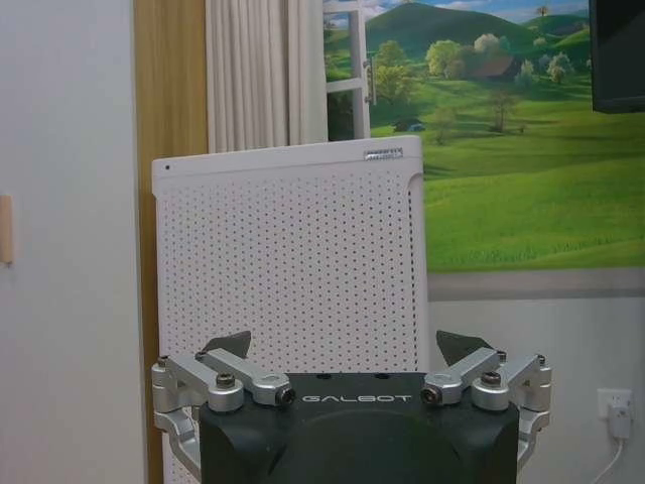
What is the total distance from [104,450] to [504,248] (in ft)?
3.744

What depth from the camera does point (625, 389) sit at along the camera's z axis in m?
1.091

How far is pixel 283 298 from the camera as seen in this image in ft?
2.492

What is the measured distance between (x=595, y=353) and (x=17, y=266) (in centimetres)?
151.4

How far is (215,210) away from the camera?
78.8cm

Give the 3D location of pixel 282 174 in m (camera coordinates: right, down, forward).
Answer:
(-0.080, -0.142, 0.760)

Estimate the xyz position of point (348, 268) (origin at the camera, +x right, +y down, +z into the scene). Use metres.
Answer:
(0.044, 0.037, 0.734)

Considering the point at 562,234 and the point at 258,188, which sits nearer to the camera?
the point at 258,188

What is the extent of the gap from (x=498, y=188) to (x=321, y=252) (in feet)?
2.236

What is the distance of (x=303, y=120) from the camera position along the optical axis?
111.8 centimetres

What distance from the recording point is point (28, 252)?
915 millimetres

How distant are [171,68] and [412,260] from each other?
0.789 m

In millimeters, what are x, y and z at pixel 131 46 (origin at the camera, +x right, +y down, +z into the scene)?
(-426, -447, 866)

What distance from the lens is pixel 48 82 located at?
90.4 centimetres

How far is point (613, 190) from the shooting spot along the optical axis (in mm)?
1091

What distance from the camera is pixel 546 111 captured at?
112.4 cm

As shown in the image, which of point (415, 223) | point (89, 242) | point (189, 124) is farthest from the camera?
point (189, 124)

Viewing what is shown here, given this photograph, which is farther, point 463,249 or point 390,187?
point 463,249

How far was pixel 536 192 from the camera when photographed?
113.2 cm

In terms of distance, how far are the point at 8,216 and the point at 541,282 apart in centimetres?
139.5

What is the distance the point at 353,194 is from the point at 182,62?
676 millimetres

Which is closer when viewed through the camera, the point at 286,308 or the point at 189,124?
the point at 286,308

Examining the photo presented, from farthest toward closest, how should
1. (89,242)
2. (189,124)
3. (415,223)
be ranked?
(189,124) → (89,242) → (415,223)
